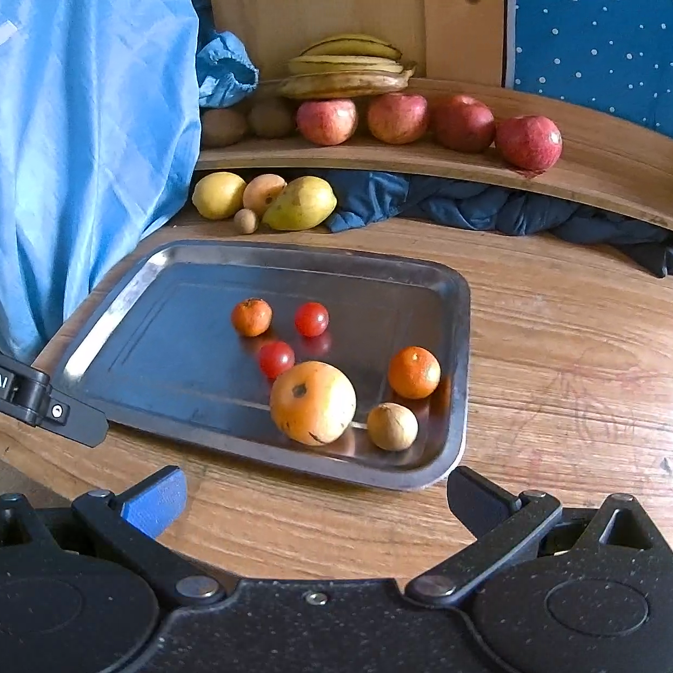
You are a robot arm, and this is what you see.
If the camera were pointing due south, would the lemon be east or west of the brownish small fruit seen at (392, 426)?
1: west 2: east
2

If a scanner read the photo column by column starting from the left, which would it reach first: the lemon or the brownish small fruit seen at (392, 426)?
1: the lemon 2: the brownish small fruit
1

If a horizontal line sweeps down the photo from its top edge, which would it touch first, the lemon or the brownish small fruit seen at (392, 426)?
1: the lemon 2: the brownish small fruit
1

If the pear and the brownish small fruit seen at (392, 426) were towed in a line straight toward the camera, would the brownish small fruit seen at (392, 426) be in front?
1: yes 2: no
1

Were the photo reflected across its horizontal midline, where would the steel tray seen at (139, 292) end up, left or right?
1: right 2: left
2

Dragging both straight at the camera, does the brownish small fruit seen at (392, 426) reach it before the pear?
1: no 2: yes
2

